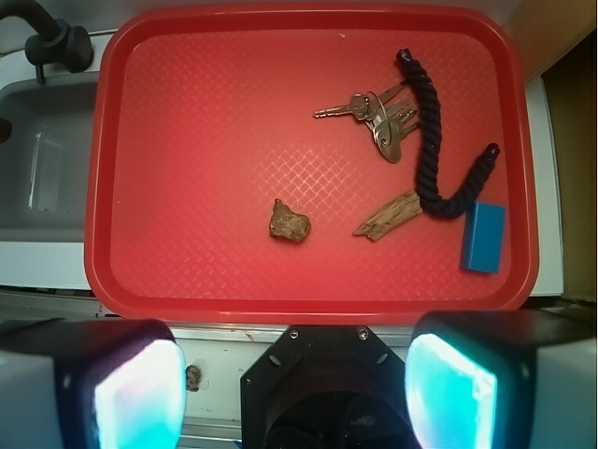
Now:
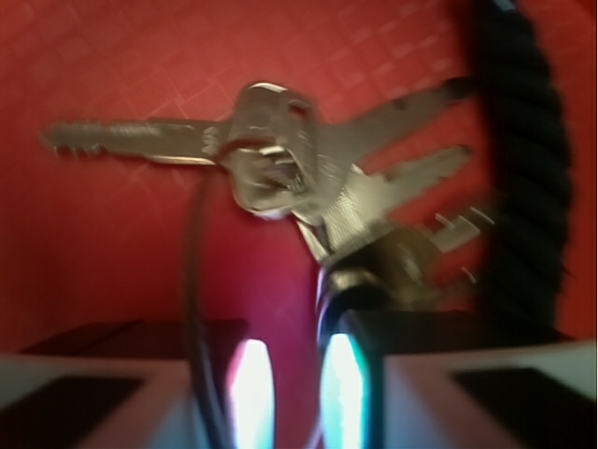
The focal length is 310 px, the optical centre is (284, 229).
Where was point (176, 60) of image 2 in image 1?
[336, 94]
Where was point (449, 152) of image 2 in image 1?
[404, 99]
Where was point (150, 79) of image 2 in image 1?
[332, 99]
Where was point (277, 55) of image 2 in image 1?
[357, 88]
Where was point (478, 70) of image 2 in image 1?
[409, 77]
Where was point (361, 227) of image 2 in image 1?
[384, 120]
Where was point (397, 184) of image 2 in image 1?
[391, 109]
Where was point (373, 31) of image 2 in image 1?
[379, 76]
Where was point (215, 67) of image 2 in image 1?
[344, 94]
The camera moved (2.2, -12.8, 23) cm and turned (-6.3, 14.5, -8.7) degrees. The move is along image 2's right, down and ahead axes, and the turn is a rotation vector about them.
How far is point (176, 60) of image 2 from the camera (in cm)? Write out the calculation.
In image 1: (336, 94)
Lens distortion: small
Without the rotation = (336, 94) rotated by (6.3, -14.5, 8.7) degrees = (281, 58)
Shift in x = 281 − 176 = 105 px
Pixels from centre = 281 − 284 = -3 px
Depth = (focal length × move right − pixels from centre × move ahead) ÷ shift = (310 × 2.2 − (-3) × 23) ÷ 105 = (682 − (-69)) ÷ 105 = 751 ÷ 105 = 7.2 cm
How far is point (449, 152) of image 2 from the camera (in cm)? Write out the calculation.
In image 1: (404, 99)
Lens distortion: small
Without the rotation = (404, 99) rotated by (6.3, -14.5, 8.7) degrees = (344, 82)
Shift in x = 344 − 449 = -105 px
Pixels from centre = 344 − 284 = 60 px
Depth = (focal length × move right − pixels from centre × move ahead) ÷ shift = (310 × 2.2 − 60 × 23) ÷ (-105) = (682 − 1380) ÷ (-105) = -698 ÷ (-105) = 6.6 cm
